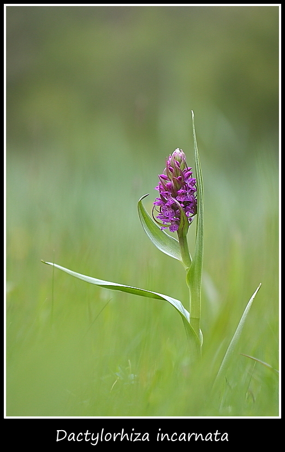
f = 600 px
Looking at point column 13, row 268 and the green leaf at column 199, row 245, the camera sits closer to the green leaf at column 199, row 245.
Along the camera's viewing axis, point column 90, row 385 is 418 millimeters out.
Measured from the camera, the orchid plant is 445 millimeters away.
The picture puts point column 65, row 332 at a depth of 457 millimeters.
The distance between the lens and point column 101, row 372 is 429 millimeters.
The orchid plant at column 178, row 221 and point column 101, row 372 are 124 millimeters apart.
